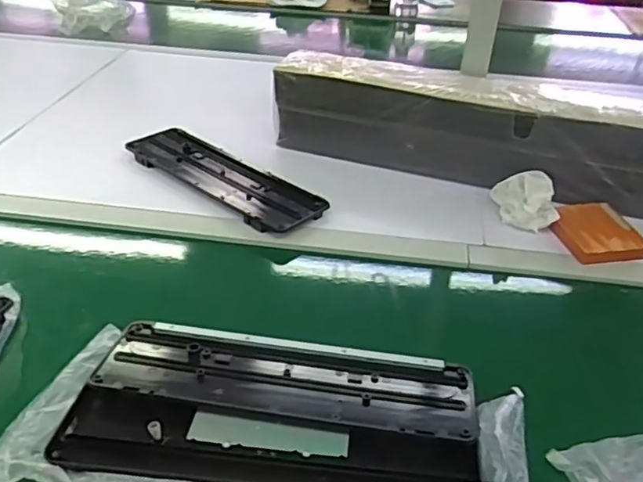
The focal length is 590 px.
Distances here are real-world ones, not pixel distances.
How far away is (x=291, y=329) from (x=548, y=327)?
2.139 ft

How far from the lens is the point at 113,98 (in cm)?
138.7

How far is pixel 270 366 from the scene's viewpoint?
586mm

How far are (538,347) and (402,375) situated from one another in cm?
66.9

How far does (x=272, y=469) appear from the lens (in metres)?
0.505

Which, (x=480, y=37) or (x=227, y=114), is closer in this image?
(x=480, y=37)

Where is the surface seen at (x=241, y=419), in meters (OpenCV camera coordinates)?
(-0.073, 0.163, 0.541)

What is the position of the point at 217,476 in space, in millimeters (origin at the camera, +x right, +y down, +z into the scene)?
(-86, 196, 493)

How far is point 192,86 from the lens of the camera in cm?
139.1

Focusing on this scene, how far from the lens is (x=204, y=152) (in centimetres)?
94.1

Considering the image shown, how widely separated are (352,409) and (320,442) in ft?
0.140

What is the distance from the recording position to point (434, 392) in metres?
0.560

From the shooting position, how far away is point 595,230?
774 mm

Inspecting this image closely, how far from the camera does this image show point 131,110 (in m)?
1.386

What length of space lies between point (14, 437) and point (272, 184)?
47.5 centimetres

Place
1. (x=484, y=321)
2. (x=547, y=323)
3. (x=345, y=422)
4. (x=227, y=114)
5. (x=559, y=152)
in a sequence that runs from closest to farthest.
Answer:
(x=345, y=422) → (x=559, y=152) → (x=547, y=323) → (x=484, y=321) → (x=227, y=114)

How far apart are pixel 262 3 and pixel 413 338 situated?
43.31 inches

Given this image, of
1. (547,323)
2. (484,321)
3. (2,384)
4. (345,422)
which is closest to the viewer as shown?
(345,422)

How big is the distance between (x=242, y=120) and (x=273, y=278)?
1.320 feet

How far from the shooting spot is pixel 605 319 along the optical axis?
0.971 metres

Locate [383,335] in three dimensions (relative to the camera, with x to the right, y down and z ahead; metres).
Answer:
(0.157, 0.238, 1.490)

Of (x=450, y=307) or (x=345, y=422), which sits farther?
(x=450, y=307)

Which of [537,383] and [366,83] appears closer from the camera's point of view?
[366,83]
